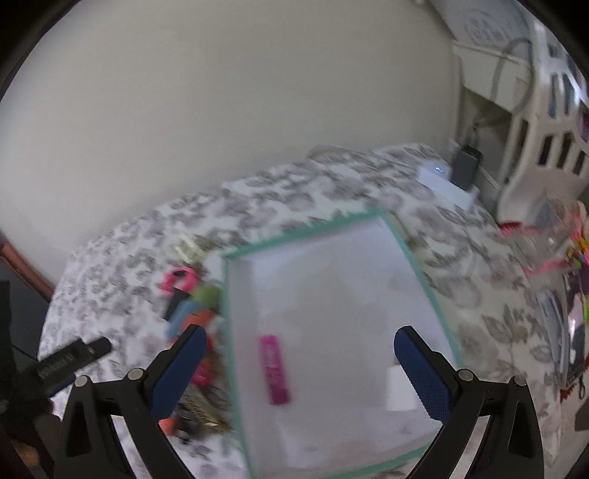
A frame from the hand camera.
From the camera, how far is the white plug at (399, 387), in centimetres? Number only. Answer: 18.8
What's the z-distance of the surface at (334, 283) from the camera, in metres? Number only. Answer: 0.275
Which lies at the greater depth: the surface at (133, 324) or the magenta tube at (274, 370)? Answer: surface at (133, 324)
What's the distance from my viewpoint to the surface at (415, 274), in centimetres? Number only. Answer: 24.0
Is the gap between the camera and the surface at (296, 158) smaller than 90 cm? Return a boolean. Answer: true
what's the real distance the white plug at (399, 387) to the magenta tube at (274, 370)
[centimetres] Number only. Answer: 13.2
